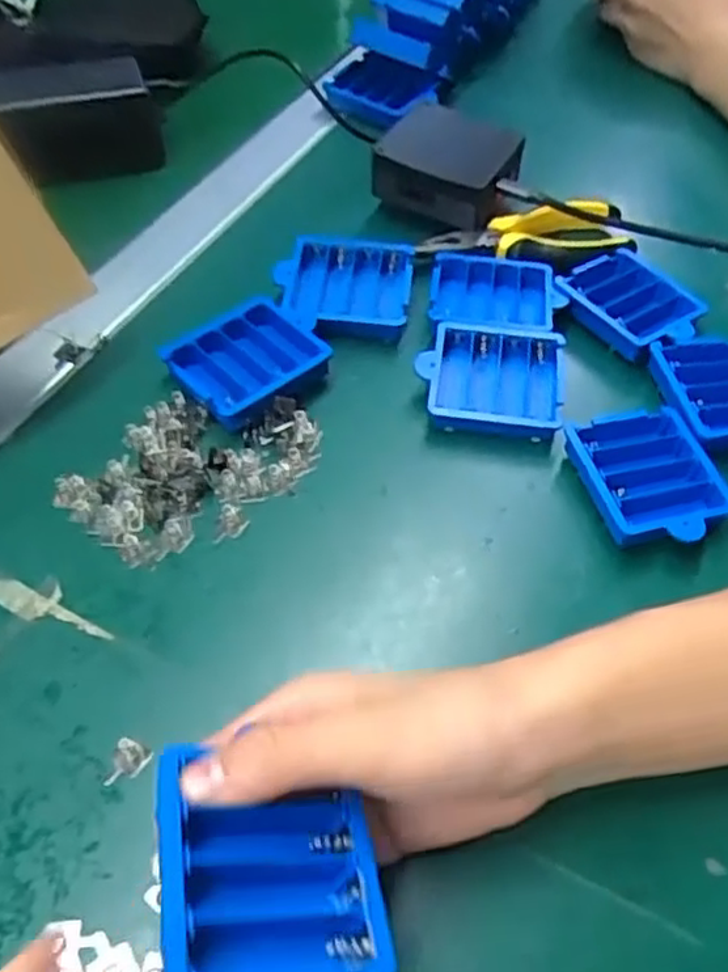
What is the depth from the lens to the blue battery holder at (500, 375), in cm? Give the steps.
Opposite edges: (417, 373), (563, 373)
Physical span parallel to the image plane ~ 7.9 cm
Span in the image = 563 - 417 = 146 px
Focal length ~ 810 px
Distance from the camera = focal length * physical span / span in the image = 810 * 7.9 / 146 = 43.8 cm
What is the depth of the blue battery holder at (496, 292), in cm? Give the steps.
Opposite edges: (429, 289), (566, 299)
Physical span parallel to the image plane ~ 8.1 cm
Span in the image = sqrt((566 - 429)**2 + (299 - 289)**2) = 137 px
Distance from the camera = focal length * physical span / span in the image = 810 * 8.1 / 137 = 47.9 cm
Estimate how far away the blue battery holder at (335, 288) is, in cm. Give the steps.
Opposite edges: (274, 279), (412, 279)
Physical span parallel to the image plane ~ 8.0 cm
Span in the image = 412 - 274 = 138 px
Distance from the camera = focal length * physical span / span in the image = 810 * 8.0 / 138 = 47.0 cm
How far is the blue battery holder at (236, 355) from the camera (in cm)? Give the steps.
Opposite edges: (188, 395), (310, 331)
Physical span parallel to the image plane ~ 7.4 cm
Span in the image = sqrt((310 - 188)**2 + (395 - 331)**2) = 138 px
Distance from the camera = focal length * physical span / span in the image = 810 * 7.4 / 138 = 43.4 cm
